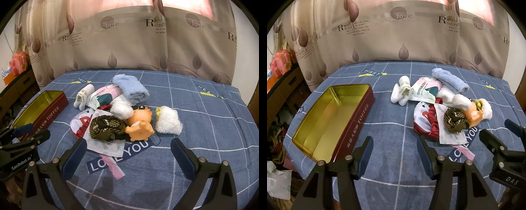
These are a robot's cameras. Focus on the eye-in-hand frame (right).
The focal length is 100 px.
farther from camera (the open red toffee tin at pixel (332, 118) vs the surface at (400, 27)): the surface at (400, 27)
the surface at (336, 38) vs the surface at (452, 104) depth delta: 20 cm
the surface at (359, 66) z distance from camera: 50 cm
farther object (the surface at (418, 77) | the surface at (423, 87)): the surface at (418, 77)
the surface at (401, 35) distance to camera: 38 cm
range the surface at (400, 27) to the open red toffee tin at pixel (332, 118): 48 cm
